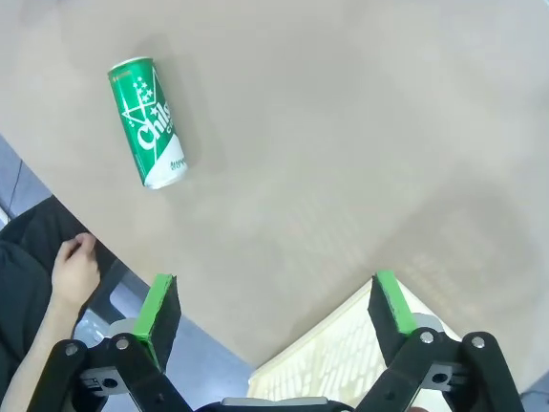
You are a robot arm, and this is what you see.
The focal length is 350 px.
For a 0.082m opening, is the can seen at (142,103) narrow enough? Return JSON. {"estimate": true}
